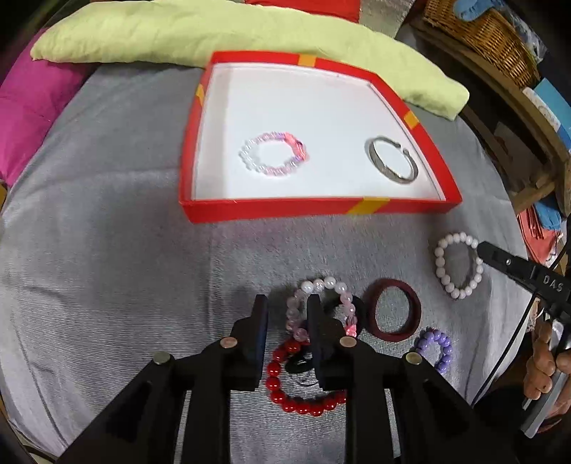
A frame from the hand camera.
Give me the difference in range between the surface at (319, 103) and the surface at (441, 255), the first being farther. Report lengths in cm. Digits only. 4.8
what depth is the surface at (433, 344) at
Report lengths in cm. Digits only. 14.2
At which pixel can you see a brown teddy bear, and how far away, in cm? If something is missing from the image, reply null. null
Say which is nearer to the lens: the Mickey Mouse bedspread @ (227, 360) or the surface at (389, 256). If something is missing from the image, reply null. null
